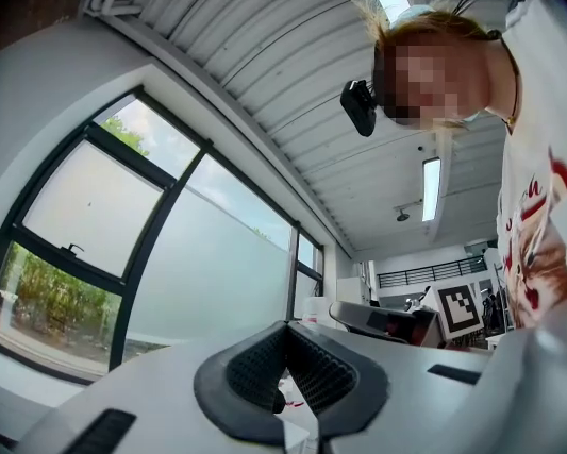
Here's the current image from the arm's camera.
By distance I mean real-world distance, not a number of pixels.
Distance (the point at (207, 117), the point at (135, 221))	1.15 meters.
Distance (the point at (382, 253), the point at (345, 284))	1.72 meters.
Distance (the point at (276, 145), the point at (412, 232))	3.51 meters.
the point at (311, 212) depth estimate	2.55 meters.
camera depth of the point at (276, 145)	1.90 meters.
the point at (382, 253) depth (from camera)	3.58 meters.
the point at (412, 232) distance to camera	3.16 meters.
